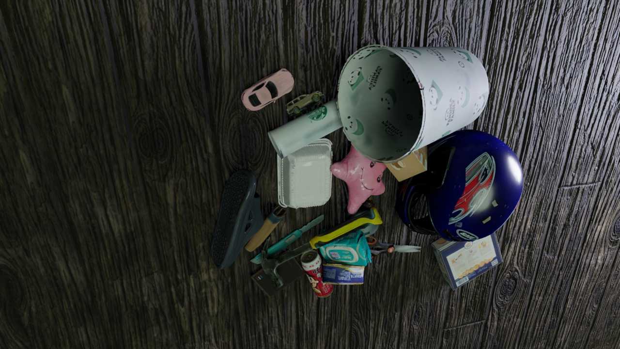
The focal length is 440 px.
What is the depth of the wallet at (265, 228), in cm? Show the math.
Edges: (283, 207), (247, 251)
Actual size across the view ≈ 13.7 cm
Size in pixels = √((283 − 247)² + (251 − 207)²) = 57 px
Depth = focal length × actual size / size in pixels = 440 × 13.7 / 57 = 105.8 cm
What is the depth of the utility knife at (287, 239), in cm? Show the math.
Edges: (252, 262), (324, 217)
Actual size across the view ≈ 22.0 cm
Size in pixels = √((324 − 252)² + (262 − 217)²) = 85 px
Depth = focal length × actual size / size in pixels = 440 × 22.0 / 85 = 113.9 cm
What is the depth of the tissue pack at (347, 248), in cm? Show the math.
Edges: (317, 249), (369, 249)
Actual size across the view ≈ 13.4 cm
Size in pixels = 369 − 317 = 52 px
Depth = focal length × actual size / size in pixels = 440 × 13.4 / 52 = 113.4 cm
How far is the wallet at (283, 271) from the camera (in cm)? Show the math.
Edges: (257, 286), (299, 262)
Actual size across the view ≈ 12.7 cm
Size in pixels = √((299 − 257)² + (286 − 262)²) = 48 px
Depth = focal length × actual size / size in pixels = 440 × 12.7 / 48 = 116.4 cm
